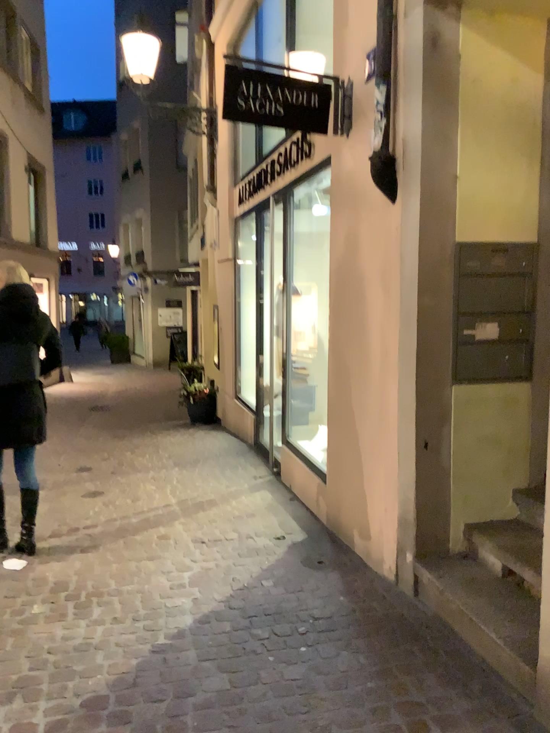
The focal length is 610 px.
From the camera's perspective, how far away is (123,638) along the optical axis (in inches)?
104

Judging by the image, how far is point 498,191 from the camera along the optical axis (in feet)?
9.24

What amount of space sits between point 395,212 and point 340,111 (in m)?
0.94

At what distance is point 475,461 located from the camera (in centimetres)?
295

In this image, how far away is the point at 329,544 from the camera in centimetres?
372

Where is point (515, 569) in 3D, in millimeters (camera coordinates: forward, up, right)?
(2564, -892, 1020)

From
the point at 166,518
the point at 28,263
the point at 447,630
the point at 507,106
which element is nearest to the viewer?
the point at 447,630

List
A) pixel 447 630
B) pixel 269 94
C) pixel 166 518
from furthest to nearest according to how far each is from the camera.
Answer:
pixel 166 518 → pixel 269 94 → pixel 447 630

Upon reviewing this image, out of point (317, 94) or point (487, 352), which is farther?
point (317, 94)

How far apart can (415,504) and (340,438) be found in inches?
29.9

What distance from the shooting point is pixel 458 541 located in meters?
2.96

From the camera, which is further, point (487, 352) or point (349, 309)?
point (349, 309)

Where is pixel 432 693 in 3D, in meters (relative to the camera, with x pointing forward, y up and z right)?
(2.20, -1.21, 0.57)

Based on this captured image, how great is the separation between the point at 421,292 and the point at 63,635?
2.24 meters

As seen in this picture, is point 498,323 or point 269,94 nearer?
point 498,323

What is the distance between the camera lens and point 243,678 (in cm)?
231

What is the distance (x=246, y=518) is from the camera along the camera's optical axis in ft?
13.9

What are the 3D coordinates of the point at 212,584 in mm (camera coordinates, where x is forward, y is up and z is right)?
(3182, -1182, -324)

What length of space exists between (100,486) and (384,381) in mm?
2795

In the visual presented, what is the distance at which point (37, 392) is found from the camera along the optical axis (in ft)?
11.9

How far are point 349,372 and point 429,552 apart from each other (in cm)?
107

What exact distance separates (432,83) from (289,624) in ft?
8.18

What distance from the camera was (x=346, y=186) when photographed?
336cm
